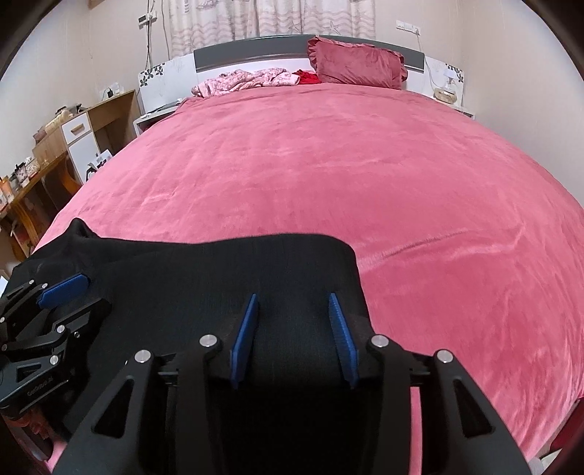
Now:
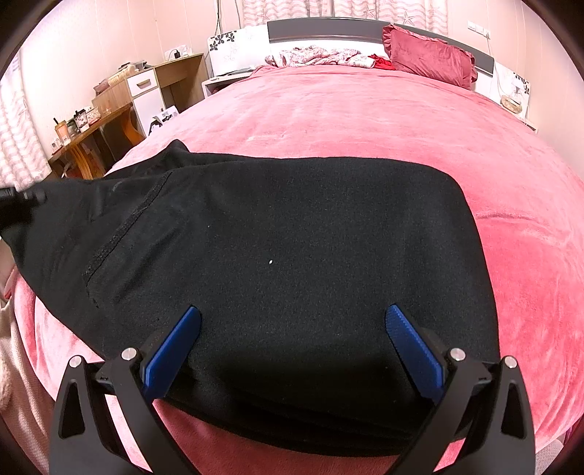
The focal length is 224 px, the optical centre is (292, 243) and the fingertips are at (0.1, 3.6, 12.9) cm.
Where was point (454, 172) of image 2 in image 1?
[355, 204]
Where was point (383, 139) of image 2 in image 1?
[273, 177]
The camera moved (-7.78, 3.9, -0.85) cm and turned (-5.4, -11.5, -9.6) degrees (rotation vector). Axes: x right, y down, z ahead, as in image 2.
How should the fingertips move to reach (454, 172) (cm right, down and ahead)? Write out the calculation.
Match in image 1: (355, 204)
Lens distortion: too large to triangulate
Depth by eye ≈ 20.7 cm
Right of the camera ≈ 19.5 cm
Down from the camera ≈ -8.5 cm
From the fingertips = (right, down, depth) - fingertips = (19.5, -8.5, 20.7) - (0.1, 3.6, 12.9) = (19.4, -12.1, 7.8) cm
Between the fingers? no
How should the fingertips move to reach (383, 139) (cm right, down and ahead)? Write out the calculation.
Match in image 1: (273, 177)
Lens distortion: too large to triangulate
Depth by eye ≈ 26.1 cm
Right of the camera ≈ 12.3 cm
Down from the camera ≈ -14.1 cm
From the fingertips = (right, down, depth) - fingertips = (12.3, -14.1, 26.1) - (0.1, 3.6, 12.9) = (12.2, -17.7, 13.2) cm
Between the fingers? no
